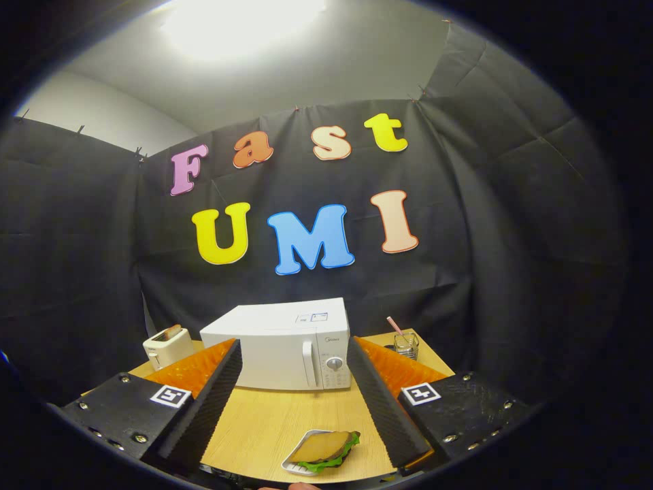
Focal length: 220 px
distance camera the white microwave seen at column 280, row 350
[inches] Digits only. 18.7
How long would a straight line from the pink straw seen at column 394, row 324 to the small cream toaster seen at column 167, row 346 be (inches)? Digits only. 30.5
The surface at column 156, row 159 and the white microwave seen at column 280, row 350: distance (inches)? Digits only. 55.7
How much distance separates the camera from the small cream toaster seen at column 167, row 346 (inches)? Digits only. 21.2
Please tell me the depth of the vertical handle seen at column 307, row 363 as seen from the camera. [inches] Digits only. 17.7
